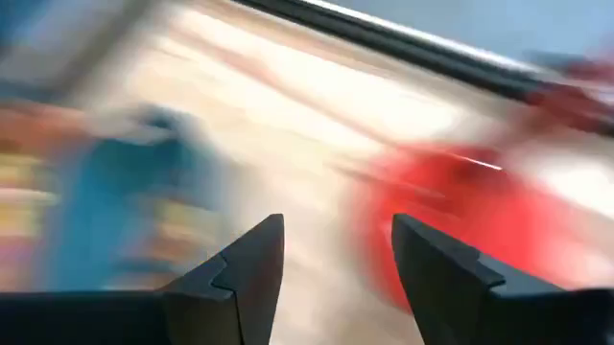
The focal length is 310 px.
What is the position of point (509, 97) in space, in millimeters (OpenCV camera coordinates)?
(186, -72, 290)

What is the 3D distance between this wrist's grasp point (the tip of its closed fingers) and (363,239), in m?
0.18

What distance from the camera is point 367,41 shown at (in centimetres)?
35.8

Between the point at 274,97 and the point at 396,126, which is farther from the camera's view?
the point at 274,97

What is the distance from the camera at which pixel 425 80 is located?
32.2 cm

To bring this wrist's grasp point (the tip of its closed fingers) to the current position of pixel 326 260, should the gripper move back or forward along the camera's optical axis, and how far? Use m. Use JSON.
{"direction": "forward", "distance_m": 0.169}

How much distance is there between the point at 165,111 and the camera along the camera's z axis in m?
0.41

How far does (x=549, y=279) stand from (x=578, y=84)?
6.83 inches

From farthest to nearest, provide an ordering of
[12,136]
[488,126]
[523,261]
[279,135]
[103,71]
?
[103,71] > [12,136] > [279,135] > [488,126] > [523,261]

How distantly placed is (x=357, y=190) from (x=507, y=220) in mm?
125

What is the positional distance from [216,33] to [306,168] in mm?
264

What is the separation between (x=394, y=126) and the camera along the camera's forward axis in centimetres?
31.1

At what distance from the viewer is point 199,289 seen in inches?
2.25

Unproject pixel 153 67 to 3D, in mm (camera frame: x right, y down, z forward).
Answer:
(-226, -153, 449)

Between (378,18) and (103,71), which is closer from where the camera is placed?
(378,18)

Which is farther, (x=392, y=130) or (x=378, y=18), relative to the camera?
(x=378, y=18)

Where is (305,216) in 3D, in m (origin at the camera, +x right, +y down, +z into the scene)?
(-0.005, 0.040, 0.299)

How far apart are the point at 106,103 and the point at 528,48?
0.53 meters

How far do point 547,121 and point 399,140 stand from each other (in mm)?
127

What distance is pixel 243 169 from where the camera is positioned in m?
0.34

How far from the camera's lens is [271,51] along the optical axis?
15.65 inches

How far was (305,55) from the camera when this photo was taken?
0.38 m

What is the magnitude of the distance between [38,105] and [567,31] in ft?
2.16

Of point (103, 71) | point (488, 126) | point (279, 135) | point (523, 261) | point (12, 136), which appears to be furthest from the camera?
point (103, 71)

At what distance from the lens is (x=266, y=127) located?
1.156 ft

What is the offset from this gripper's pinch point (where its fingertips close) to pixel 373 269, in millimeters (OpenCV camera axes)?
(43, 63, 155)

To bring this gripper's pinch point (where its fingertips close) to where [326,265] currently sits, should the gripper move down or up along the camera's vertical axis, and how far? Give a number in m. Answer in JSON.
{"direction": "down", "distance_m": 0.063}
